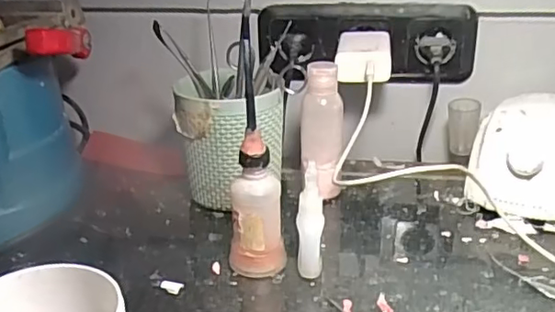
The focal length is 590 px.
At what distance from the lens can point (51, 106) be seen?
50.2cm

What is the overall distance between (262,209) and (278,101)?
11.8 cm

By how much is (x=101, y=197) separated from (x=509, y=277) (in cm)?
36.0

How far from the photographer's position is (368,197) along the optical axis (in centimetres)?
55.0

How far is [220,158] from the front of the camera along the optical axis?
49.8 centimetres

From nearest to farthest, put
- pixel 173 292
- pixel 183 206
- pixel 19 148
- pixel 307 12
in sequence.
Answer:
pixel 173 292, pixel 19 148, pixel 183 206, pixel 307 12

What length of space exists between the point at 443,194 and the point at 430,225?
54 millimetres

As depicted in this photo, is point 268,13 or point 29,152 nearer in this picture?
point 29,152

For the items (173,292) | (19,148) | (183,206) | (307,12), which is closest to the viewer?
(173,292)

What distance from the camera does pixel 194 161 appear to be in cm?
51.5

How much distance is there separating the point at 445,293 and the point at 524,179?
5.44 inches

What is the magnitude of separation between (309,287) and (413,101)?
0.277m

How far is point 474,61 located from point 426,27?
0.202 feet

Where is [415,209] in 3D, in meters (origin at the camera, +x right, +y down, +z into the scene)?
(0.124, 0.048, 0.528)

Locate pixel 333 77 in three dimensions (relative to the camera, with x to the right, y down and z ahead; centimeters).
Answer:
(4.8, -6.7, 50.5)

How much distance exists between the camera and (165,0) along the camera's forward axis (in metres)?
0.632

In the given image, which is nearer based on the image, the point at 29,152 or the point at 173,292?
the point at 173,292

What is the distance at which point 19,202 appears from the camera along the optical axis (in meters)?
0.480

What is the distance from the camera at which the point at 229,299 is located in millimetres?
418

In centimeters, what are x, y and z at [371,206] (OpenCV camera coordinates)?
(8.5, 4.5, 53.5)

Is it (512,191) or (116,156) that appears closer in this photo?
(512,191)

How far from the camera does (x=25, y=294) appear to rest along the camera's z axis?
1.143ft

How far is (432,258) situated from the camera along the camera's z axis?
0.461 meters
